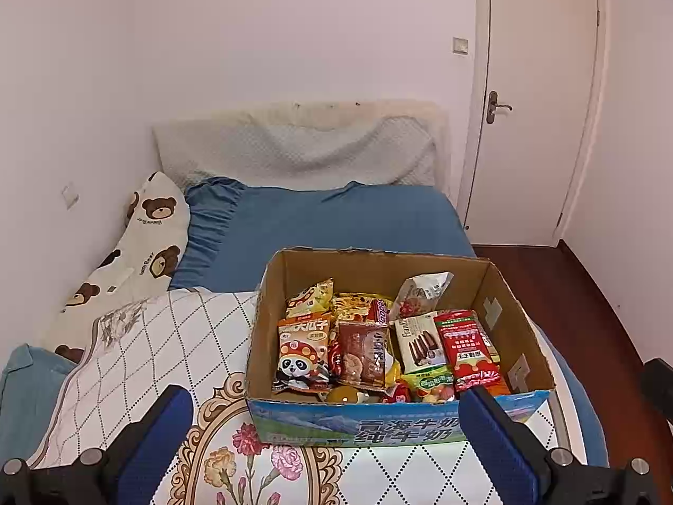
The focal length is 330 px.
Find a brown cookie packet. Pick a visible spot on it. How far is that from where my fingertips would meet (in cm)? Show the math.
Where the fingertips would meet: pixel (319, 374), depth ≈ 13.1 cm
Brown cookie packet: pixel (363, 353), depth ≈ 40.4 cm
Forward = object depth - fingertip depth = 40.4 - 13.1 = 27.3 cm
Right of the fingertips ≈ 5.4 cm
Down from the fingertips ≈ 4.6 cm
Distance = sqrt(forward^2 + right^2 + down^2) = sqrt(27.3^2 + 5.4^2 + 4.6^2) = 28.2 cm
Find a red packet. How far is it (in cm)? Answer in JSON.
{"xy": [471, 353], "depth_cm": 38.9}
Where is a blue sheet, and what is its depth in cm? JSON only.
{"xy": [338, 223], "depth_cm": 137.9}
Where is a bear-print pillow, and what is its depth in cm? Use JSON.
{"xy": [147, 244], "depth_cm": 119.4}
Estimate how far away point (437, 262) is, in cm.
47.2
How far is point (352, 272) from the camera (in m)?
0.489
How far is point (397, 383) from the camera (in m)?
0.376
